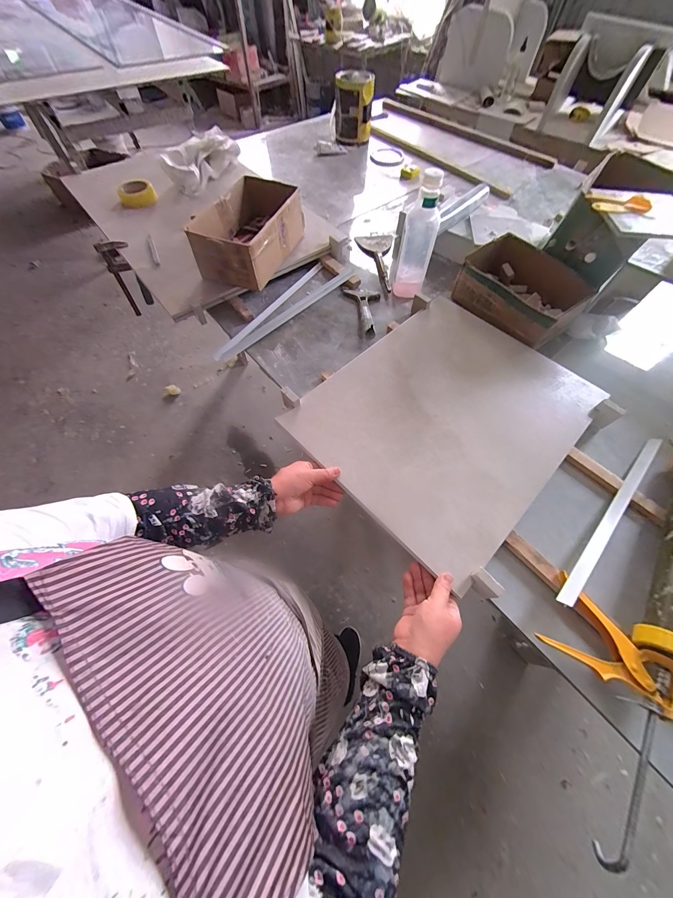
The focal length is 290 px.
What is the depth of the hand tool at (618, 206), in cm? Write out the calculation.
Opposite edges: (591, 204), (652, 205)
Physical span parallel to the image plane: about 11.5 cm
Span in the image = sqrt((652 - 591)^2 + (205 - 204)^2) = 61 px
Depth = focal length * physical span / span in the image = 290 * 11.5 / 61 = 54.7 cm
